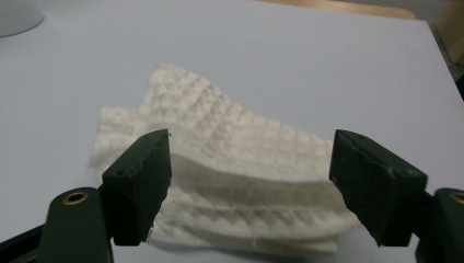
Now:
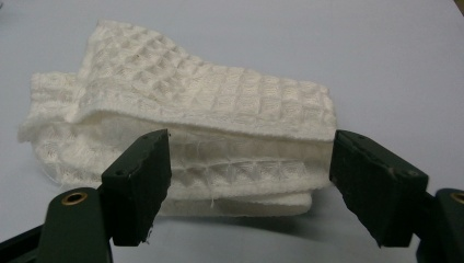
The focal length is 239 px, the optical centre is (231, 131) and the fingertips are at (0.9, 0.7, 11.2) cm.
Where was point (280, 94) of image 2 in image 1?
[312, 152]
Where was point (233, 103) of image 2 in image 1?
[274, 156]
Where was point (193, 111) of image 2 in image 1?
[241, 160]
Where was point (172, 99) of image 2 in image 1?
[223, 147]
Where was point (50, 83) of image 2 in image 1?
[115, 118]
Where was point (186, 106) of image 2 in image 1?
[235, 156]
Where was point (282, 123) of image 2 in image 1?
[316, 174]
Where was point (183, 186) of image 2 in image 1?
[229, 224]
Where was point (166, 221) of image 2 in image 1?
[210, 251]
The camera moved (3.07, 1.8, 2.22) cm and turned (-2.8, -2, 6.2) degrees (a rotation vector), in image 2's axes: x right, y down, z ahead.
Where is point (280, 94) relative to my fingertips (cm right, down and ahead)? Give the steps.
Same point in image 1: (312, 152)
Lens distortion: small
Corrected for the turn = (312, 152) rotated by (2.8, 2, -6.2) degrees = (322, 131)
Shift in x = 322 - 280 = 42 px
Pixels from centre = 322 - 231 = 91 px
Depth = (focal length * move right - pixels from centre * move ahead) / shift = (239 * 3.07 - 91 * 2.22) / 42 = (733.73 - 202.02) / 42 = 531.71 / 42 = 12.7 cm
Right of the camera = (x - centre x) * depth / focal length = (280 - 231) * 12.7 / 239 = 2.6 cm
Down from the camera = (y - centre y) * depth / focal length = (94 - 131) * 12.7 / 239 = -2.0 cm
Offset = (right, down, depth) - fingertips = (2.6, -2.0, 12.7) - (0.9, 0.7, 11.2) = (1.7, -2.7, 1.5) cm
Is that point where the fingertips would close? no
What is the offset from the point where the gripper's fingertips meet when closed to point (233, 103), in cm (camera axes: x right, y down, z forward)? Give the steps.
Same point in image 1: (274, 156)
Lens distortion: small
Corrected for the turn = (274, 156) rotated by (2.8, 2, -6.2) degrees = (284, 139)
Shift in x = 284 - 233 = 51 px
Pixels from centre = 284 - 231 = 53 px
Depth = (focal length * move right - pixels from centre * move ahead) / shift = (239 * 3.07 - 53 * 2.22) / 51 = (733.73 - 117.66) / 51 = 616.07 / 51 = 12.1 cm
Right of the camera = (x - centre x) * depth / focal length = (233 - 231) * 12.1 / 239 = 0.1 cm
Down from the camera = (y - centre y) * depth / focal length = (103 - 131) * 12.1 / 239 = -1.4 cm
Offset = (right, down, depth) - fingertips = (0.1, -1.4, 12.1) - (0.9, 0.7, 11.2) = (-0.8, -2.1, 0.9) cm
Is that point where the fingertips would close? maybe
